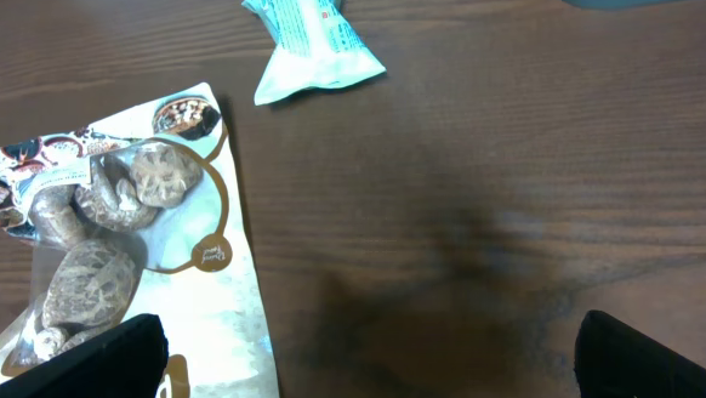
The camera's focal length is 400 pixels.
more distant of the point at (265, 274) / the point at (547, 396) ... the point at (265, 274)
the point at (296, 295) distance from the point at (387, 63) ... 0.17m
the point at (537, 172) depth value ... 0.22m
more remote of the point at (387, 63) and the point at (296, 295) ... the point at (387, 63)
